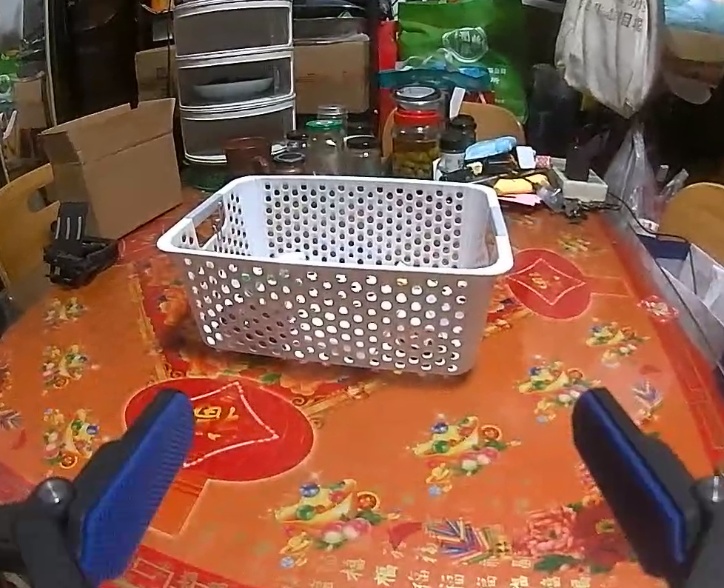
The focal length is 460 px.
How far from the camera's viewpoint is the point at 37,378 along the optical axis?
15.60 inches

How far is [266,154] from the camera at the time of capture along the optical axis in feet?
2.443

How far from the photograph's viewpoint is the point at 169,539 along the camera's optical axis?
0.270m

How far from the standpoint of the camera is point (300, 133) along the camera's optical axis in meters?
0.814

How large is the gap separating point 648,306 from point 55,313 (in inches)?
29.90

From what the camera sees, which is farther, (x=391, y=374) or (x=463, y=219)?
(x=463, y=219)

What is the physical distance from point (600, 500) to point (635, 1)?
905mm

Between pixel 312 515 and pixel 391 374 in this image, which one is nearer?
pixel 312 515

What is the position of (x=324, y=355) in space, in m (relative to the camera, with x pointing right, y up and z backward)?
(-0.034, -0.056, -0.405)

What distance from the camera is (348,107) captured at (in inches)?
46.23

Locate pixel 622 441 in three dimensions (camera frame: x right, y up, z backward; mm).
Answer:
(55, -33, -83)

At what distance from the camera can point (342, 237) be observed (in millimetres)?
554

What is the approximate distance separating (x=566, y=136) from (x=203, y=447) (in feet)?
4.118

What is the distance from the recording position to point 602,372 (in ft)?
1.322

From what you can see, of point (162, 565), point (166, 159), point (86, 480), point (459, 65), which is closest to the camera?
point (86, 480)

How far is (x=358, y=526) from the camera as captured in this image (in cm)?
28.8

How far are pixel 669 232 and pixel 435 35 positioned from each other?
0.840 meters
